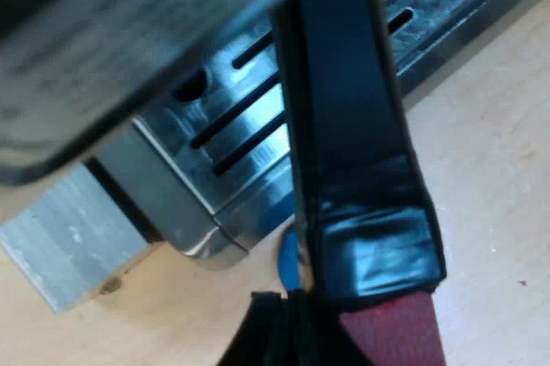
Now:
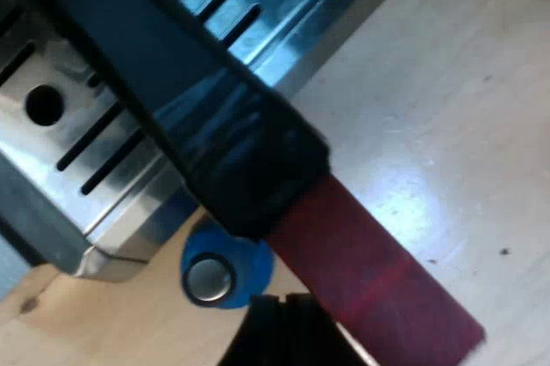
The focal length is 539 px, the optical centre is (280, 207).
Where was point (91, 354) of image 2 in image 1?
[168, 344]
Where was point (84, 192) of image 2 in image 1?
[216, 173]
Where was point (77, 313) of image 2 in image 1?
[159, 300]
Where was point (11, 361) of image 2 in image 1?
[82, 343]
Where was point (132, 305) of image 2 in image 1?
[217, 297]
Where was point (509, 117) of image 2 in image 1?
out of view
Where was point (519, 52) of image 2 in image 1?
out of view
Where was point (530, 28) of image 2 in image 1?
out of view
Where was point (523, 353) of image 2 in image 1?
out of view
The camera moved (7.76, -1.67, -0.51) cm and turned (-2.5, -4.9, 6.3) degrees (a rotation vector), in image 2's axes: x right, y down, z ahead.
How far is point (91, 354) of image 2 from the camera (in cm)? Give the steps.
In image 1: (168, 344)
Lens distortion: small
With the camera's turn undone = (168, 344) rotated by (2.5, 4.9, -6.3) degrees = (230, 326)
Parallax in x = 230 - 91 = 139 px
Pixels from centre = 230 - 280 = -50 px
Depth = (focal length × move right - pixels from centre × move ahead) / parallax = (539 × 7.76 - (-50) × (-0.51)) / 139 = (4182.64 - 25.5) / 139 = 4157.14 / 139 = 29.9 cm
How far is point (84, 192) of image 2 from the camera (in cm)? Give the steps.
In image 1: (216, 173)
Lens distortion: small
With the camera's turn undone = (216, 173) rotated by (2.5, 4.9, -6.3) degrees = (258, 154)
Parallax in x = 258 - 84 = 174 px
Pixels from centre = 258 - 280 = -22 px
Depth = (focal length × move right - pixels from centre × move ahead) / parallax = (539 × 7.76 - (-22) × (-0.51)) / 174 = (4182.64 - 11.22) / 174 = 4171.42 / 174 = 24.0 cm
